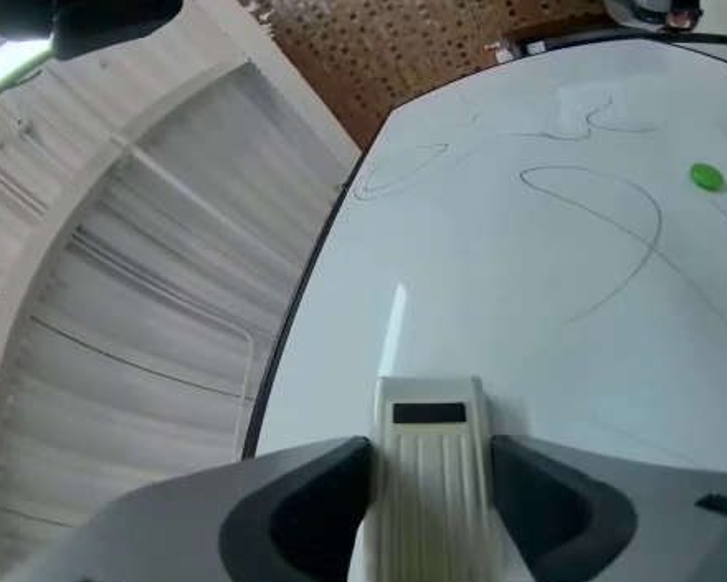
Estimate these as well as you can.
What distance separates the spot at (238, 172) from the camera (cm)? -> Its depth is about 175 cm.
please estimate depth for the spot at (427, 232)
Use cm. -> 25 cm, roughly.
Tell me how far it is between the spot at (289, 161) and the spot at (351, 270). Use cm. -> It's about 226 cm.
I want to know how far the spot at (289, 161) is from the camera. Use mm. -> It's roughly 2146 mm from the lens.
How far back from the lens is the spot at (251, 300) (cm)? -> Approximately 168 cm.
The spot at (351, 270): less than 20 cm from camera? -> No.
